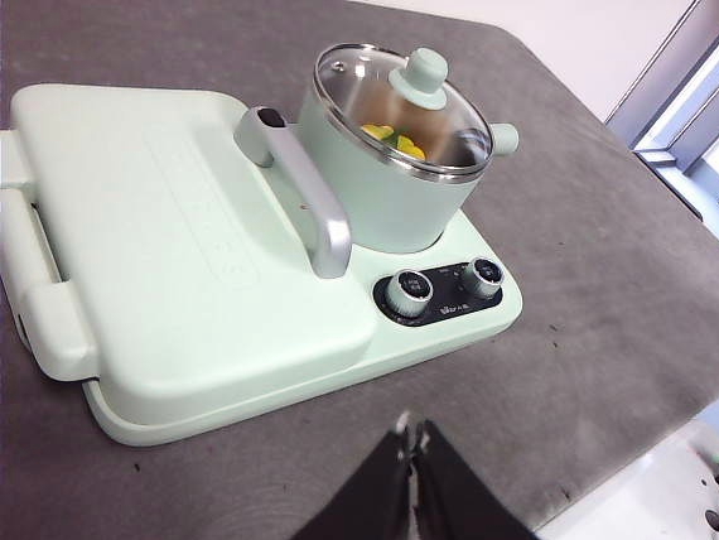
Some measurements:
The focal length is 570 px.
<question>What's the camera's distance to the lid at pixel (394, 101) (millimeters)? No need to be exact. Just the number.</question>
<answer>442</answer>
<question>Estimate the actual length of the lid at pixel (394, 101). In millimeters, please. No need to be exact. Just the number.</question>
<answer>149</answer>
